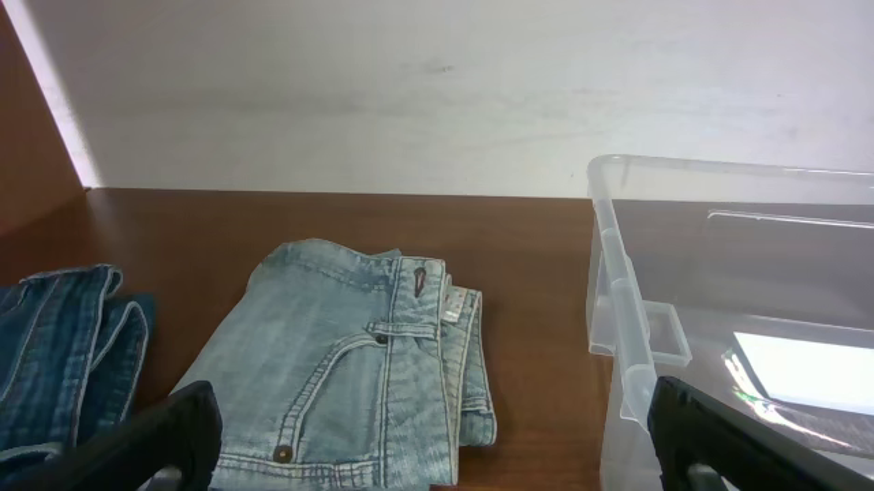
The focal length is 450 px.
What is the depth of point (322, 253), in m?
0.38
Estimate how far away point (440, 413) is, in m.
0.26
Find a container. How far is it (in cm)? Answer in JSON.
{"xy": [729, 302], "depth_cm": 39.6}
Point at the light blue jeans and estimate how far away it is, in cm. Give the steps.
Pixel: (342, 370)
Opposite edges: (191, 366), (482, 362)
Size in the image = sqrt((482 - 191)^2 + (366 - 362)^2) = 291 px
True size: about 19.6 cm
Distance = focal length * true size / size in the image = 450 * 19.6 / 291 = 30.3 cm
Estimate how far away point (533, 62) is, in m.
0.55
